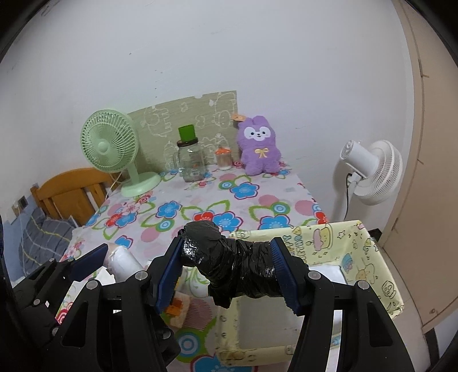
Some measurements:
<question>Suppose the purple plush rabbit gets carried past the white floor fan to its far side. Would it go left or right across the image?
A) right
B) left</question>
<answer>A</answer>
<question>To pass between the white floor fan and the purple plush rabbit without going around either, which side of the white floor fan should the fingers skim past, left or right?
A) right
B) left</question>
<answer>B</answer>
